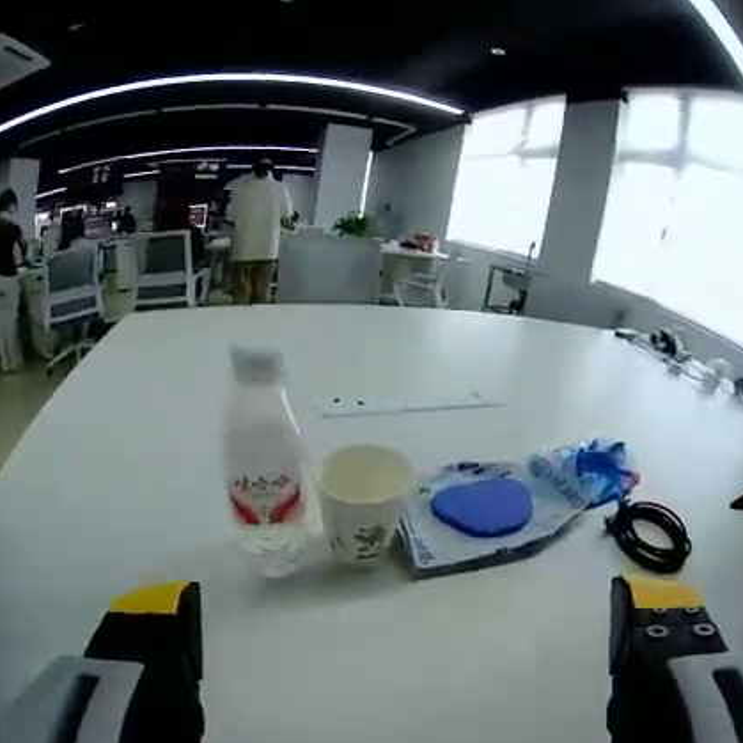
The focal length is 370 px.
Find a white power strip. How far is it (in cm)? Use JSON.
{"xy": [405, 403], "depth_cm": 54.3}
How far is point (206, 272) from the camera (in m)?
2.348
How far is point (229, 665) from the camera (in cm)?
18.4
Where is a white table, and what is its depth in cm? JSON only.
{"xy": [359, 690], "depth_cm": 19.0}
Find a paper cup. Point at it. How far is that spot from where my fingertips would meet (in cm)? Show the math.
Where the fingertips would meet: pixel (398, 563), depth ≈ 12.4 cm
Paper cup: pixel (364, 504), depth ≈ 23.6 cm
Forward = object depth - fingertip depth = 23.6 - 12.4 = 11.2 cm
Right of the fingertips ≈ -2.4 cm
Down from the fingertips ≈ 0.4 cm
Total distance = sqrt(forward^2 + right^2 + down^2) = sqrt(11.2^2 + (-2.4)^2 + 0.4^2) = 11.5 cm
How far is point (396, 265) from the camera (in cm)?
338.9
